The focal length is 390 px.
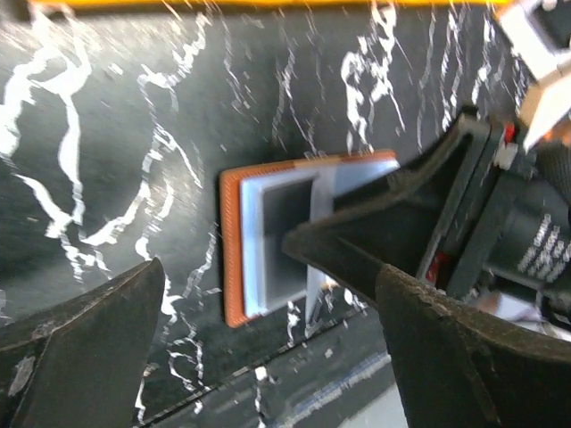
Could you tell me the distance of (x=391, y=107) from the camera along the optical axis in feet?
1.04

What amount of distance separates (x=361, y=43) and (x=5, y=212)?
9.62 inches

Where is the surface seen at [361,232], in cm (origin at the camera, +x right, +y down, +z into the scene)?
(4.0, 1.0, 20.3)

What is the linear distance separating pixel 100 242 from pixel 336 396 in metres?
0.27

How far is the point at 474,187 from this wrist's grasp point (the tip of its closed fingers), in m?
0.09

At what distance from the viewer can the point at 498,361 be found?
66mm

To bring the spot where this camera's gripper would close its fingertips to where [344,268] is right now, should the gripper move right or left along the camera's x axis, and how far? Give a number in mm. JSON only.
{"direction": "right", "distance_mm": 40}

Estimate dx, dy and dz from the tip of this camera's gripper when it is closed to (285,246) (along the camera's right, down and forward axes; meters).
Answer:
(0.008, 0.000, 0.080)

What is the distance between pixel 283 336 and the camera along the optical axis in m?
0.30

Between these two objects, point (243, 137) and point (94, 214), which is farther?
point (243, 137)

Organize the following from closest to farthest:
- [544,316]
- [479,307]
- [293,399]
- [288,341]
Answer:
[288,341], [293,399], [544,316], [479,307]

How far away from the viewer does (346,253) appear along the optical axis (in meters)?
0.21

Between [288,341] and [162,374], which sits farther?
[288,341]

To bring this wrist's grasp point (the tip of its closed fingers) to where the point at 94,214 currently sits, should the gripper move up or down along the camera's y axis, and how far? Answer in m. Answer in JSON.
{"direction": "up", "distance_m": 0.019}

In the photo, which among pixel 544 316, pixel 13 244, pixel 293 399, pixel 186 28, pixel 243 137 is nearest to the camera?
pixel 13 244

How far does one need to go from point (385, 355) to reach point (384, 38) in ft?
1.00

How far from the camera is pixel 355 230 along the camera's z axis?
0.671 ft

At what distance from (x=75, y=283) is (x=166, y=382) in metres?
0.09

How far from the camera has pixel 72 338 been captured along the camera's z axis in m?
0.08

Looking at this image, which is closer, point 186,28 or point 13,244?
point 13,244

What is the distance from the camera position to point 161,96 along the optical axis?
198mm

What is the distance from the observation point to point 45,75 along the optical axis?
0.16 metres

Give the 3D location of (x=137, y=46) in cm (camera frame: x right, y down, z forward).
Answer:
(-7.2, -8.1, 18.5)

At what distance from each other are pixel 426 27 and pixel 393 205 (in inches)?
8.27

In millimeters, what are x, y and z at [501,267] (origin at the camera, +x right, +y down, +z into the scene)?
(108, 27, 194)

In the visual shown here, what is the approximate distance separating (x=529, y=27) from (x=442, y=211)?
8.8cm

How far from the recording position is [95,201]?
189mm
